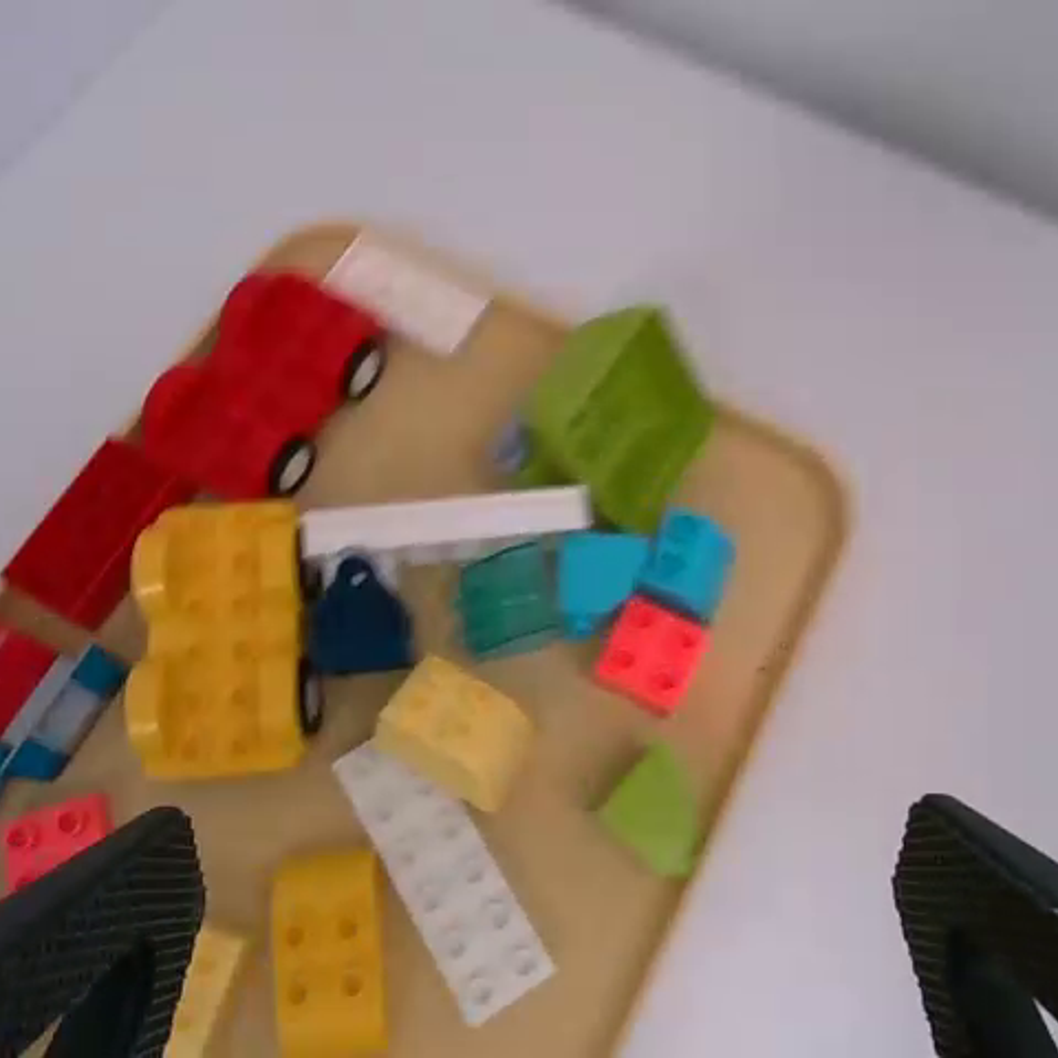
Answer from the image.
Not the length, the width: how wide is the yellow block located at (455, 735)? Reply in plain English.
It measures about 5.0 centimetres.
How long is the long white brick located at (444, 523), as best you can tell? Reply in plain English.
My estimate is 10.0 centimetres.
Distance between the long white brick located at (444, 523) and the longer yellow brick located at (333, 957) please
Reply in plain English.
Best guess: 14.5 centimetres.
